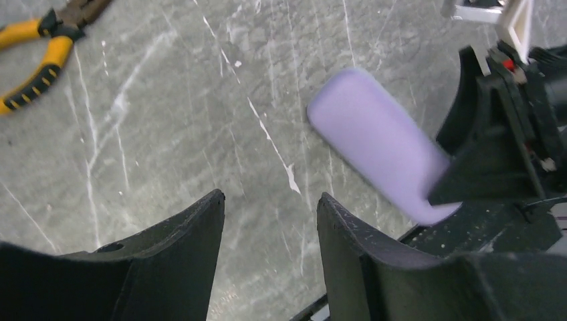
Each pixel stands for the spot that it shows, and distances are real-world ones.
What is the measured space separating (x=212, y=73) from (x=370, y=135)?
0.171 m

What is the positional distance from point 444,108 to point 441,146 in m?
0.103

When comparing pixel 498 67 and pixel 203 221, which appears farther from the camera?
pixel 498 67

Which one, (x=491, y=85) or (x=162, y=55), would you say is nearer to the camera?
(x=491, y=85)

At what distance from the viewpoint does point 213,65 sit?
0.979 feet

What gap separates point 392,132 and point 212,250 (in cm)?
20.9

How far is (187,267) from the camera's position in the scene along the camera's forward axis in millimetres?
91

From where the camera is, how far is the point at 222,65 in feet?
0.987

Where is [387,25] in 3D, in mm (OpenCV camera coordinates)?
(135, -175, 368)

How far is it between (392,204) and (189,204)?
0.223 m

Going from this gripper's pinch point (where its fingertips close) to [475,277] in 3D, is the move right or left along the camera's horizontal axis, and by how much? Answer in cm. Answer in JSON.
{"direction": "right", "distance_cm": 2.8}

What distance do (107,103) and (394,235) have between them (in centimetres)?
32.7

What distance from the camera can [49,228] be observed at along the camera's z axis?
240 millimetres

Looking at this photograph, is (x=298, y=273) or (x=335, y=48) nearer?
(x=298, y=273)

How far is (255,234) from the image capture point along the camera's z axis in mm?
285

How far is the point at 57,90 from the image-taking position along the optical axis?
25.6cm

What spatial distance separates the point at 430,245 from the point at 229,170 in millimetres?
249

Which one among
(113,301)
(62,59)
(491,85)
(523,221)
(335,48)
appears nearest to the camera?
(113,301)

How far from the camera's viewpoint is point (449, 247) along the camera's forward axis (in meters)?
0.344

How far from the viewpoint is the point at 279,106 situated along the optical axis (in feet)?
1.023

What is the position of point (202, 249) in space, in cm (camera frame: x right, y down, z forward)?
(-3.0, 3.2, 10.7)

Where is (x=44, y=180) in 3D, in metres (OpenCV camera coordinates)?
(-0.203, 0.016, 0.243)

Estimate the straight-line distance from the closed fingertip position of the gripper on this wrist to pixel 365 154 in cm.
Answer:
16.2

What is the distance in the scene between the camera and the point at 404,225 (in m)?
0.333

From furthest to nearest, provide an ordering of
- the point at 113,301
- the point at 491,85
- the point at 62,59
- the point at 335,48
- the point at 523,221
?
the point at 523,221 > the point at 335,48 > the point at 62,59 > the point at 491,85 > the point at 113,301

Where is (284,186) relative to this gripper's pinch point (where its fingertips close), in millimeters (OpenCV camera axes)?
(8, 7, 151)

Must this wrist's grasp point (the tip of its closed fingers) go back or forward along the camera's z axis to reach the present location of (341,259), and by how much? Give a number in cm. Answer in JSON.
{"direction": "back", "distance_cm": 6.1}
